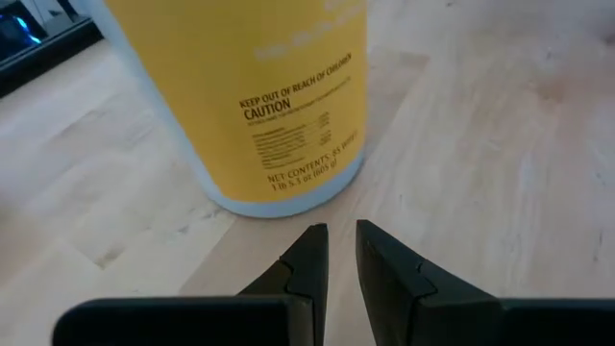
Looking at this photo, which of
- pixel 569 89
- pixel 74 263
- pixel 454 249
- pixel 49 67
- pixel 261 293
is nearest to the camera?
pixel 261 293

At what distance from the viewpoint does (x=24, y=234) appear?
192 millimetres

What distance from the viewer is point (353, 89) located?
134mm

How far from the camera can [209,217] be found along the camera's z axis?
0.588ft

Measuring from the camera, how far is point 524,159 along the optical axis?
0.172m

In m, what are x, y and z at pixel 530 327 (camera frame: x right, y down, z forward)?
(0.026, 0.018, 0.036)

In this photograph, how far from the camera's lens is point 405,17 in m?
0.291

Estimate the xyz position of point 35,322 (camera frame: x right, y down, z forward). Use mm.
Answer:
(-138, 73, 154)

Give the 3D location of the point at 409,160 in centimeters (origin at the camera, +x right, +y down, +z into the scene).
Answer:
(5.9, -0.9, 18.4)

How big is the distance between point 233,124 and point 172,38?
35 mm

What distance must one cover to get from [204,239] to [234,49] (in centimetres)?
11.1

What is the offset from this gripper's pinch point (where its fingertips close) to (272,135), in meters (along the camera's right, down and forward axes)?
(-0.025, -0.036, 0.014)

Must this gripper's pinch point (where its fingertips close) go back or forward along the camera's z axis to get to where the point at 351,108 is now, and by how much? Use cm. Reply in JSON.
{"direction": "forward", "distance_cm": 2.9}

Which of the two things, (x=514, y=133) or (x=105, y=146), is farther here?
(x=105, y=146)

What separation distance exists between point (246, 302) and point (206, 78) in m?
0.084

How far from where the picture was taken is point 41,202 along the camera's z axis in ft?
0.681

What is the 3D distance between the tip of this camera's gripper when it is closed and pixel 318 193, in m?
0.054

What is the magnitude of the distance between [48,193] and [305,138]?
19.7 centimetres

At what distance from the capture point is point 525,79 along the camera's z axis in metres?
0.216

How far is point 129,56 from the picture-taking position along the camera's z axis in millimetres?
100

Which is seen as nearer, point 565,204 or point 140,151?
point 565,204

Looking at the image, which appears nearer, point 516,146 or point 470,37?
point 516,146

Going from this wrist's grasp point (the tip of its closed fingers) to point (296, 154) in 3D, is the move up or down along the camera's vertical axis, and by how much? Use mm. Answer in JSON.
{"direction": "up", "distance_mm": 29}

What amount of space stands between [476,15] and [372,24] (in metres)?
0.092

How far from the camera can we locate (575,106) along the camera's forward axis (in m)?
0.194

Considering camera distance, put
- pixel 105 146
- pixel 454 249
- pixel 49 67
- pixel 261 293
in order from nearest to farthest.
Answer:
pixel 261 293, pixel 454 249, pixel 105 146, pixel 49 67

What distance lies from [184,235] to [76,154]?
133 millimetres
